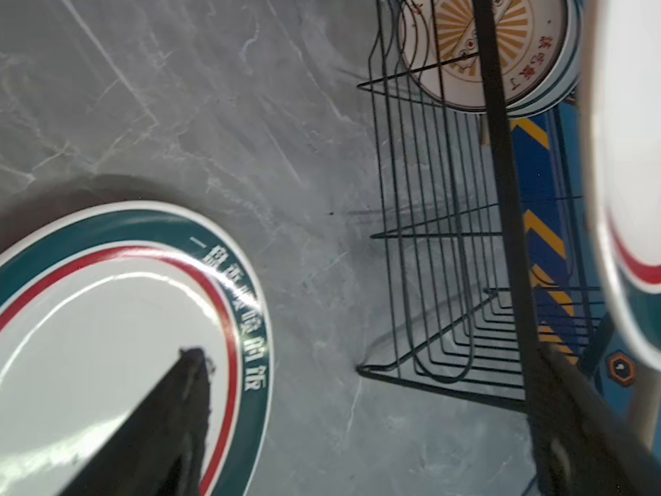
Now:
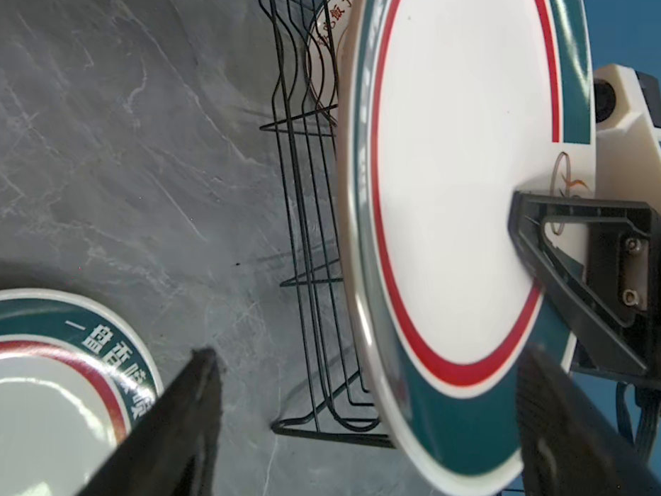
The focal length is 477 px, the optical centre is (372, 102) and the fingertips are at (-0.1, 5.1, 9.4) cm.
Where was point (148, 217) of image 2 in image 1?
[256, 157]
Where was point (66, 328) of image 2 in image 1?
[191, 244]
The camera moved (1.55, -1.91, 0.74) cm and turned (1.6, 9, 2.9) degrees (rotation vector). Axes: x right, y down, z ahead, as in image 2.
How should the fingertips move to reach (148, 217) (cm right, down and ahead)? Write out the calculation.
In image 1: (256, 157)
Lens distortion: small, but non-square pixels can throw off triangulation
Depth by eye ~ 31.5 cm
Right of the camera ~ -14.8 cm
Down from the camera ~ 7.1 cm
Offset = (right, down, depth) - fingertips = (-14.8, 7.1, 31.5) - (-0.1, 5.1, 9.4) = (-14.7, 2.0, 22.1) cm
Would closing now pinch that exact spot? no
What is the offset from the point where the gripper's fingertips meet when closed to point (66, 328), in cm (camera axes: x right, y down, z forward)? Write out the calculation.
In image 1: (191, 244)
Lens distortion: small, but non-square pixels can throw off triangulation
Depth by eye ~ 24.4 cm
Right of the camera ~ -15.6 cm
Down from the camera ~ 10.8 cm
Offset = (right, down, depth) - fingertips = (-15.6, 10.8, 24.4) - (-0.1, 5.1, 9.4) = (-15.5, 5.7, 15.0) cm
Would closing now pinch that exact spot? no
